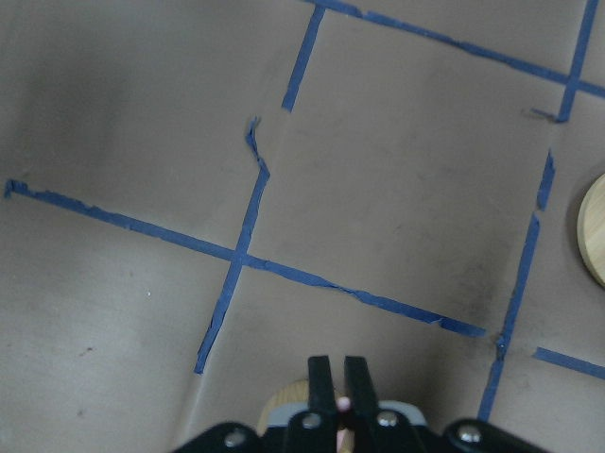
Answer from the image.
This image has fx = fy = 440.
Q1. Depth estimate for point (146,118), please. I need it in cm.
A1. Point (146,118) sits 37.7cm from the camera.

Q2. Tell me how far it is between point (412,362) and point (584,332). I need it in cm.
A2. The distance separating point (412,362) and point (584,332) is roughly 15.1cm.

Q3. camera to point (355,293) distance pls
I need it in cm.
A3. The scene depth at point (355,293) is 36.9cm.

Q4. How far off is point (412,362) from whoever took this picture (cm)?
A4. Point (412,362) has a depth from the camera of 36.6cm.

Q5. In this picture, how far from the camera is point (261,142) (cm)?
A5. In this image, the depth of point (261,142) is roughly 37.8cm.

Q6. Taking depth into account, what's the distance between point (84,176) and point (406,113) (cm)?
A6. The actual distance between point (84,176) and point (406,113) is close to 28.2cm.

Q7. If I'm looking through this camera, how far away is point (584,332) (cm)?
A7. Point (584,332) appears at a camera distance of 37.1cm.

Q8. Give an estimate of the distance between point (146,118) and point (261,142). I need it in cm.
A8. A straight line from point (146,118) to point (261,142) would be 10.1cm long.

